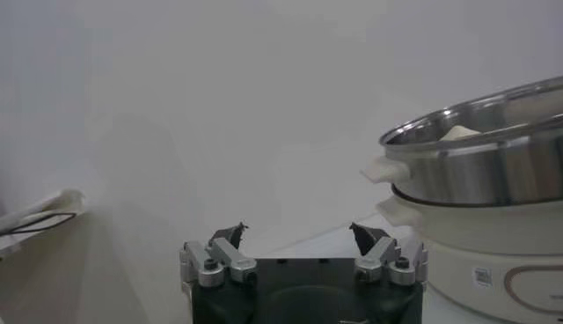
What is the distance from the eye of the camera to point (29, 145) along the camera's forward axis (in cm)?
60.7

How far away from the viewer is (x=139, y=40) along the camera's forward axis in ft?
1.95

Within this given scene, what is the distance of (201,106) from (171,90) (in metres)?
0.07

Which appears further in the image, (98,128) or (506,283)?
(98,128)

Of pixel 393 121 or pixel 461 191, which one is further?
pixel 393 121

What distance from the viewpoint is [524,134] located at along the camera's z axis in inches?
9.84

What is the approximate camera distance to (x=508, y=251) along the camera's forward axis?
11.14 inches

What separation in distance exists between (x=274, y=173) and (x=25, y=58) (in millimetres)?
558

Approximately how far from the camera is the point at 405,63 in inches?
26.02

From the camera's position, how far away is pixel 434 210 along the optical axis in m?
0.33

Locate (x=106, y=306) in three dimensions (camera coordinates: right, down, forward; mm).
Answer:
(-423, 343, 684)

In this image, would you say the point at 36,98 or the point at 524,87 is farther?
the point at 36,98

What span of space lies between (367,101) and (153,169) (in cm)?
50.7

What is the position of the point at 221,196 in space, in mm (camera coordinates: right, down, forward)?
(-142, 77, 667)

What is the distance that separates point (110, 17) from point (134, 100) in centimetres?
17.0

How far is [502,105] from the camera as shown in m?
0.45

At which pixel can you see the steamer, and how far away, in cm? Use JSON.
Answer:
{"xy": [475, 166], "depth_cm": 27.8}

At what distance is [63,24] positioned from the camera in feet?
1.89
